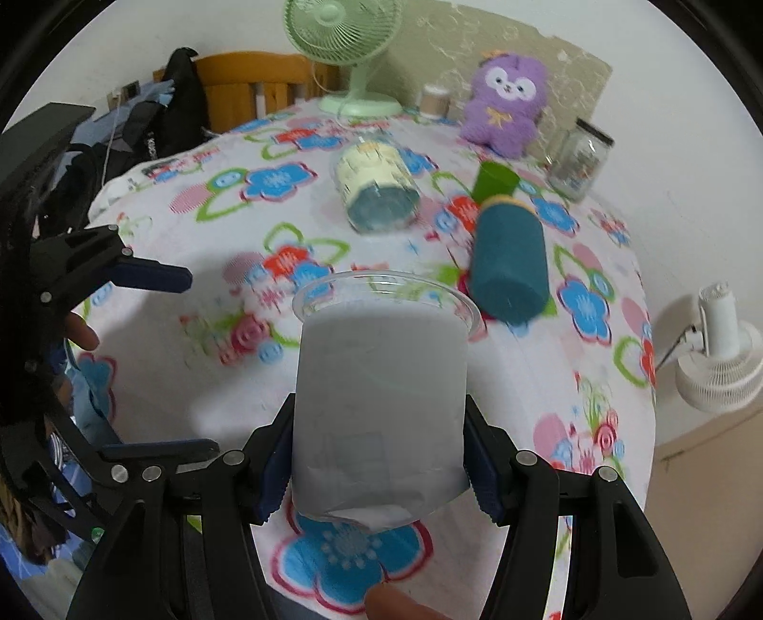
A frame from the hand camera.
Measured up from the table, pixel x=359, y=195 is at 1.8 inches.
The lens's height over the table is 6.8 inches.
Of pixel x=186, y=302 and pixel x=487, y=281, pixel x=186, y=302 is lower.
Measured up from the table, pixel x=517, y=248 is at 2.0 inches.
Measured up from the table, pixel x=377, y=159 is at 2.5 inches.
